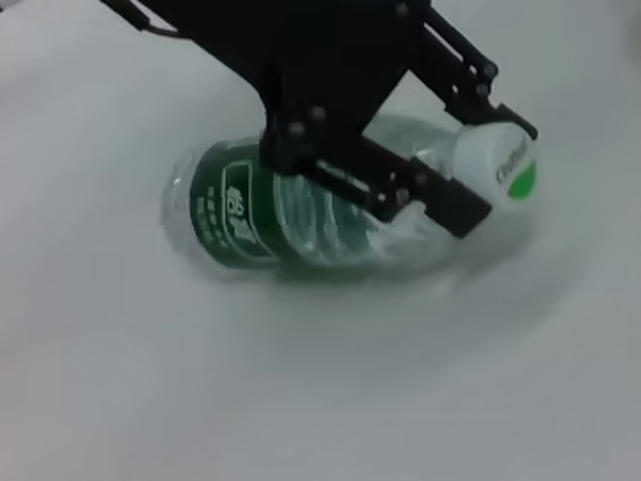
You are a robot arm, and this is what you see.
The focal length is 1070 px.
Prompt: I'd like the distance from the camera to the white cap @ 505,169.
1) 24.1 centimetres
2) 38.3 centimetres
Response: 2

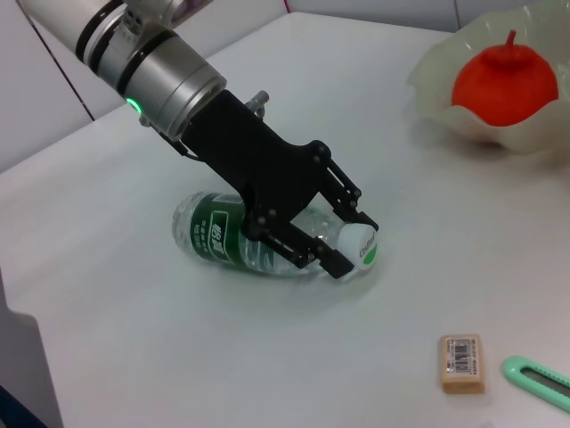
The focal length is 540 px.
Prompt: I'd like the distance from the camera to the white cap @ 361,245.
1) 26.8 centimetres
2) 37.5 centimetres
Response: 2

